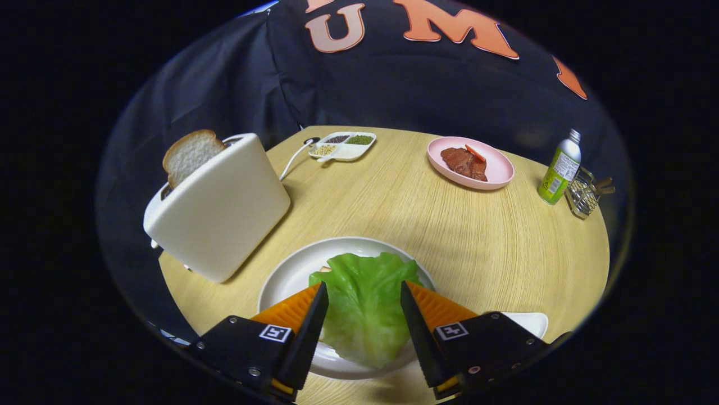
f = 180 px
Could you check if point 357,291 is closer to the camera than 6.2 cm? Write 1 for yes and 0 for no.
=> 0
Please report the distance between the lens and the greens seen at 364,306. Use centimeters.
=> roughly 13.8 cm
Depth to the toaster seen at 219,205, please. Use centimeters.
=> roughly 17.2 cm
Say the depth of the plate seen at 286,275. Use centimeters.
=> roughly 19.0 cm
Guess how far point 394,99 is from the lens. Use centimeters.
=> roughly 54.5 cm
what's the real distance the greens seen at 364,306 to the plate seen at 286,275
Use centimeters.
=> roughly 10.6 cm
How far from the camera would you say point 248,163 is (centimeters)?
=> roughly 19.5 cm
